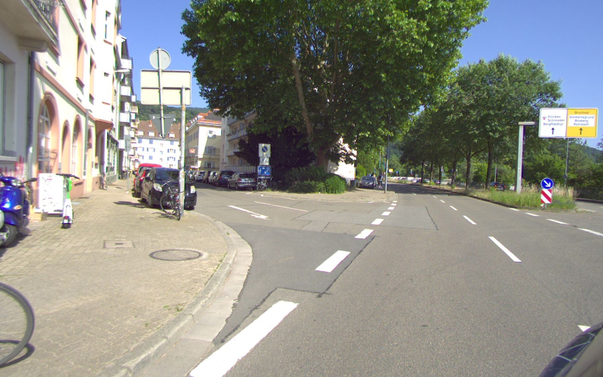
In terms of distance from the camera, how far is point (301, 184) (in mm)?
26129

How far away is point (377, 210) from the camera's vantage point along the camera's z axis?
15503 mm

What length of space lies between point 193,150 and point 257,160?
147ft

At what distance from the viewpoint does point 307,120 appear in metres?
27.3

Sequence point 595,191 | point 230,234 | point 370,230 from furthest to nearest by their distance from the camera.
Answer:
point 595,191 > point 370,230 > point 230,234

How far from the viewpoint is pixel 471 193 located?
34.0 m

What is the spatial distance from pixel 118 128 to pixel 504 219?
117 ft

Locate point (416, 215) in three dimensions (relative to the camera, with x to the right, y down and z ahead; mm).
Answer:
(4481, 1010, 13850)

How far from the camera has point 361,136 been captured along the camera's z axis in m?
25.7

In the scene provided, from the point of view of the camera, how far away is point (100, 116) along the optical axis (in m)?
19.0

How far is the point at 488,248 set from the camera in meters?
7.72

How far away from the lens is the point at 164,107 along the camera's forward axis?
10.7 metres

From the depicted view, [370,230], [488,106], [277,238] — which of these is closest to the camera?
[277,238]

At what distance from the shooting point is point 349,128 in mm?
28170

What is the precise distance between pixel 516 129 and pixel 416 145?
24.1 m

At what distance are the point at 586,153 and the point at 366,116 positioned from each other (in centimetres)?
4267

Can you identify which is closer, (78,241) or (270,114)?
(78,241)

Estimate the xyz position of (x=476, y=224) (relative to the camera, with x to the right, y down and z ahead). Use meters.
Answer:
(5.76, 1.13, 11.76)

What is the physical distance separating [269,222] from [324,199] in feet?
37.5

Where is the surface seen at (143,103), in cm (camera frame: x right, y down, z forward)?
(-482, -248, 1038)

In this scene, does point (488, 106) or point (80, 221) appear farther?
point (488, 106)

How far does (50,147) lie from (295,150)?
2160 cm

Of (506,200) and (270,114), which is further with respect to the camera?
(270,114)
